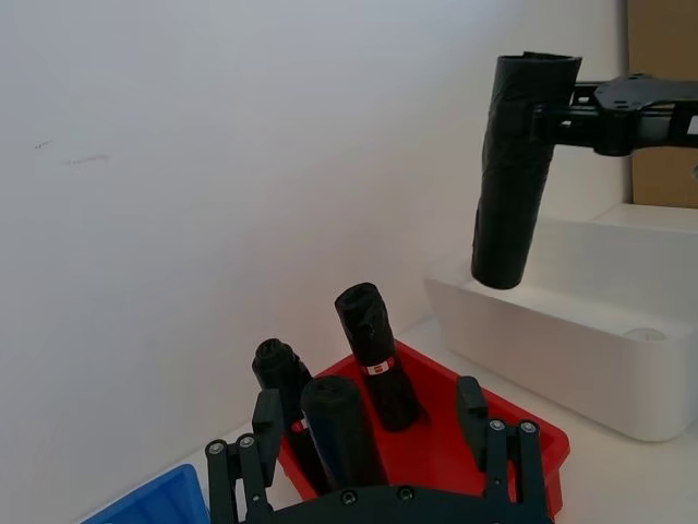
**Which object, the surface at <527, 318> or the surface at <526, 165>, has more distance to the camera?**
Looks like the surface at <527, 318>.

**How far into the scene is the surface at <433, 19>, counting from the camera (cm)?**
Close to 56.7 cm.

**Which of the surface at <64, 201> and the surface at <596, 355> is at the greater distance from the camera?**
The surface at <64, 201>, by depth.

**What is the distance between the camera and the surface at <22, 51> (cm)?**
Maybe 37.4 cm.

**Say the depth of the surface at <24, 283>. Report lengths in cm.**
Roughly 40.0 cm from the viewpoint.

